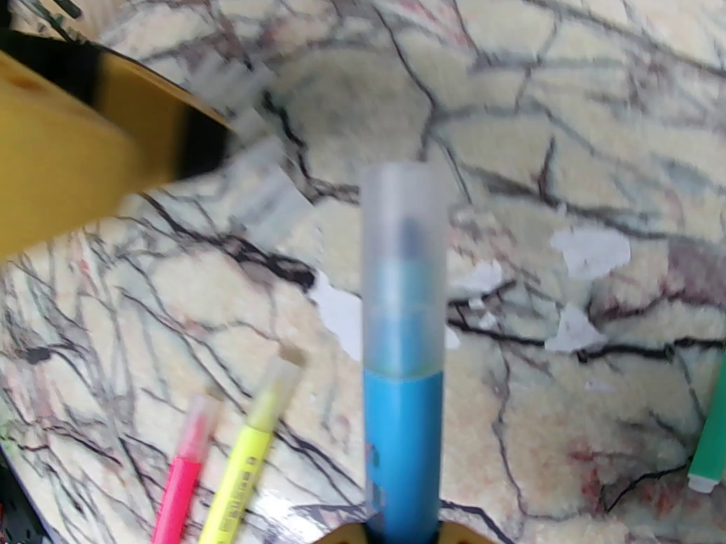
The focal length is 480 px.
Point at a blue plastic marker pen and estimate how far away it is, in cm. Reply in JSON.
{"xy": [404, 209], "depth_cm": 7.4}
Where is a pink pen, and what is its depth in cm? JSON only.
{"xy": [201, 419], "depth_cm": 21.4}
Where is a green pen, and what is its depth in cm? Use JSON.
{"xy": [719, 434], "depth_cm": 14.4}
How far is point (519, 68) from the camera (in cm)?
23.4
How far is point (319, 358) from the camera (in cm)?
21.6
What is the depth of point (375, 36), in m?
0.27
